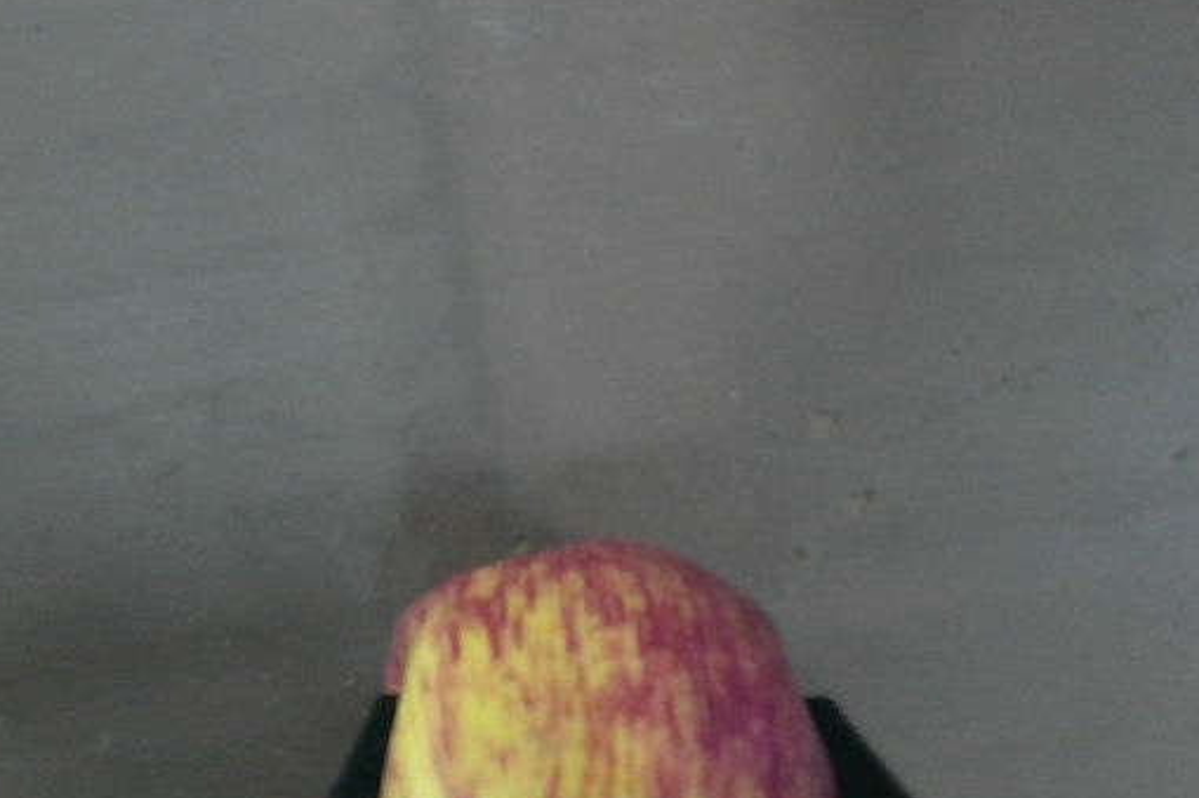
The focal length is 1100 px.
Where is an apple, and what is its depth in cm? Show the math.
Position in the image: (608, 787)
Opposite edges: (387, 753), (823, 753)
Apparent span = 823 - 387 = 436 px
Physical span: about 4.7 cm
Depth = focal length * physical span / apparent span = 1100 * 4.7 / 436 = 11.9 cm
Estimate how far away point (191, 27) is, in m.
0.151
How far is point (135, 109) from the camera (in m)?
0.153
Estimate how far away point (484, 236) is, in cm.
15.7
